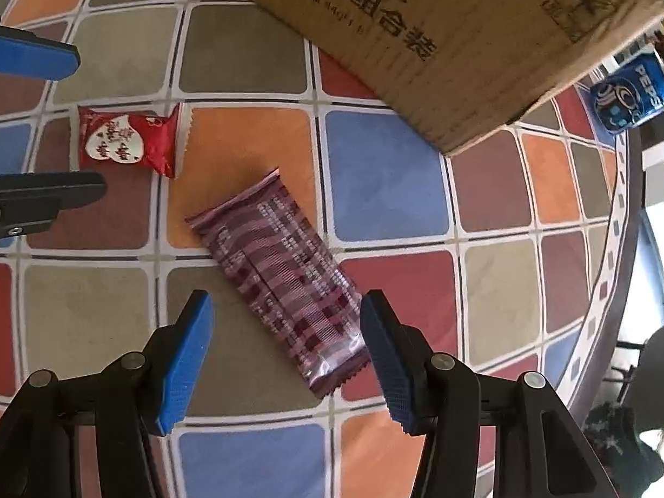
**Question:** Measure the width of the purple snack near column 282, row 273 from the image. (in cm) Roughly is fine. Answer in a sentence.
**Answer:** The span of the purple snack near column 282, row 273 from edge to edge is 4 cm.

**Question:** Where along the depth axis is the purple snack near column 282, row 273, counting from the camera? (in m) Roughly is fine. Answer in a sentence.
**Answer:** In camera coordinates, the purple snack near column 282, row 273 has a depth of 0.14 m.

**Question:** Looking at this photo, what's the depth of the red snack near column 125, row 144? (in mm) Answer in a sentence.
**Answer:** The camera is separated from the red snack near column 125, row 144 by 127 mm.

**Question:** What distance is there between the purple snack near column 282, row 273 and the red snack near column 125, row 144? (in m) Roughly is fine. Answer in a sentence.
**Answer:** The direct distance between the purple snack near column 282, row 273 and the red snack near column 125, row 144 works out to 0.09 m.

